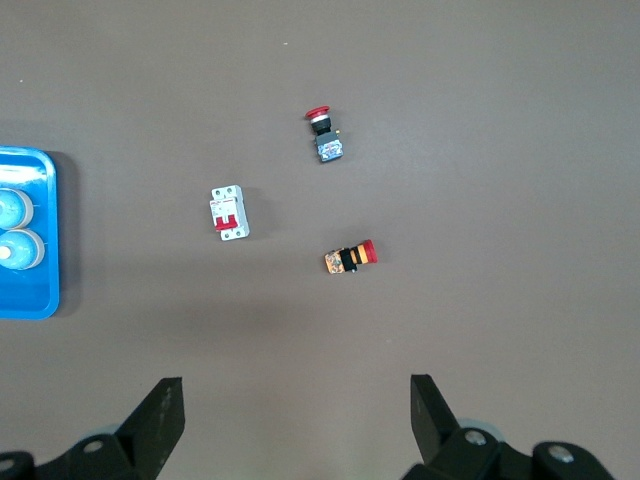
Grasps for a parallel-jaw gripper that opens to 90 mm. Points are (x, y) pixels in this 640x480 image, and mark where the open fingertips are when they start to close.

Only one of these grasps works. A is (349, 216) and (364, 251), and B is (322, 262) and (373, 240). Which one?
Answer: B

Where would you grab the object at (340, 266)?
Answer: [[344, 240], [355, 273]]

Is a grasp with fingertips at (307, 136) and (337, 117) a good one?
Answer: Yes

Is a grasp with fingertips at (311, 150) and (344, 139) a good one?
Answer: Yes

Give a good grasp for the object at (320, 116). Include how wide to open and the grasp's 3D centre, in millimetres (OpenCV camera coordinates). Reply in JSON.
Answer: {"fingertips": [[308, 140], [342, 130]], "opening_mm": 54, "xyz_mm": [4, -161, 590]}

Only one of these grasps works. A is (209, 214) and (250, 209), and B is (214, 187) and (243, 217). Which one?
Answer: A

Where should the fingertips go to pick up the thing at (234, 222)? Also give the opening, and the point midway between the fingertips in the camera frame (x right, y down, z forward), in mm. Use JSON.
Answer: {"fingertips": [[206, 214], [253, 209]], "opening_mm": 70, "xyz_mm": [-136, -43, 570]}

